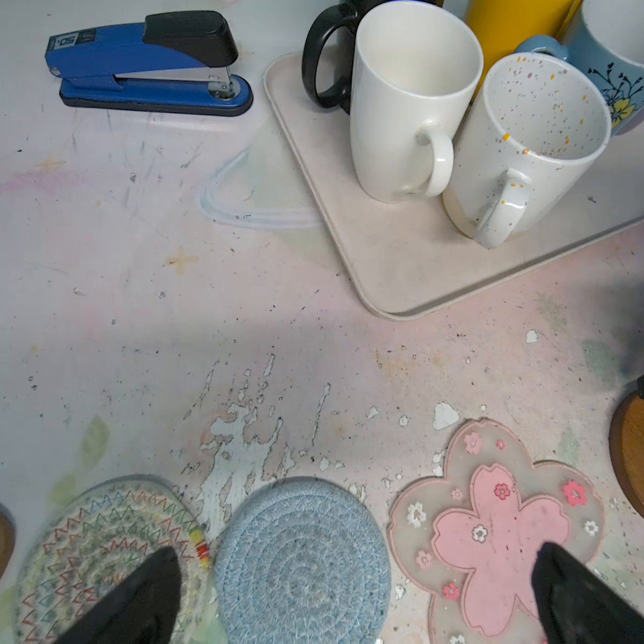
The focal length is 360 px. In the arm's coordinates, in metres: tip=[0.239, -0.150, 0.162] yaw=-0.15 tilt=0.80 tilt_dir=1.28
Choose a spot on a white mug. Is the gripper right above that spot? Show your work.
White mug: at (417, 48)
Where the gripper would land: (319, 511)
Error right in the image ≈ 0.057 m
Error up in the image ≈ 0.287 m
Image right, in the arm's axes = (cos(yaw), sin(yaw)) = (cos(-0.15), sin(-0.15)) = (0.989, -0.149)
Image up, in the arm's axes = (-sin(yaw), cos(yaw)) = (0.149, 0.989)
Move = error right × image right + error up × image up = 0.057 × (0.989, -0.149) + 0.287 × (0.149, 0.989) = (0.099, 0.275) m
Target = tip + move = (0.239, -0.150) + (0.099, 0.275) = (0.338, 0.125) m
Length of the move = √(0.099² + 0.275²) = 0.292 m
Lined up (within 0.02 m)? 0.292 ≥ 0.02, so no
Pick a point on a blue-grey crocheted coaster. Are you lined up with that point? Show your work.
Blue-grey crocheted coaster: at (302, 564)
Where the gripper would land: (319, 511)
Error right in the image ≈ -0.010 m
Error up in the image ≈ -0.029 m
Image right, in the arm's axes = (cos(yaw), sin(yaw)) = (cos(-0.15), sin(-0.15)) = (0.989, -0.149)
Image up, in the arm's axes = (-sin(yaw), cos(yaw)) = (0.149, 0.989)
Move = error right × image right + error up × image up = -0.010 × (0.989, -0.149) + (-0.029) × (0.149, 0.989) = (-0.014, -0.027) m
Target = tip + move = (0.239, -0.150) + (-0.014, -0.027) = (0.225, -0.177) m
Length of the move = √((-0.014)² + (-0.027)²) = 0.030 m
Lined up (within 0.02 m)? 0.030 ≥ 0.02, so no
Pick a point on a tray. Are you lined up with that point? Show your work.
Tray: at (417, 264)
Where the gripper would land: (319, 511)
Error right in the image ≈ 0.078 m
Error up in the image ≈ 0.176 m
Image right, in the arm's axes = (cos(yaw), sin(yaw)) = (cos(-0.15), sin(-0.15)) = (0.989, -0.149)
Image up, in the arm's axes = (-sin(yaw), cos(yaw)) = (0.149, 0.989)
Move = error right × image right + error up × image up = 0.078 × (0.989, -0.149) + 0.176 × (0.149, 0.989) = (0.103, 0.162) m
Target = tip + move = (0.239, -0.150) + (0.103, 0.162) = (0.342, 0.012) m
Length of the move = √(0.103² + 0.162²) = 0.192 m
Lined up (within 0.02 m)? 0.192 ≥ 0.02, so no
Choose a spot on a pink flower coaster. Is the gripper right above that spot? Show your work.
Pink flower coaster: at (474, 521)
Where the gripper would land: (319, 511)
Error right in the image ≈ 0.108 m
Error up in the image ≈ -0.009 m
Image right, in the arm's axes = (cos(yaw), sin(yaw)) = (cos(-0.15), sin(-0.15)) = (0.989, -0.149)
Image up, in the arm's axes = (-sin(yaw), cos(yaw)) = (0.149, 0.989)
Move = error right × image right + error up × image up = 0.108 × (0.989, -0.149) + (-0.009) × (0.149, 0.989) = (0.105, -0.025) m
Target = tip + move = (0.239, -0.150) + (0.105, -0.025) = (0.344, -0.175) m
Length of the move = √(0.105² + (-0.025)²) = 0.108 m
Lined up (within 0.02 m)? 0.108 ≥ 0.02, so no
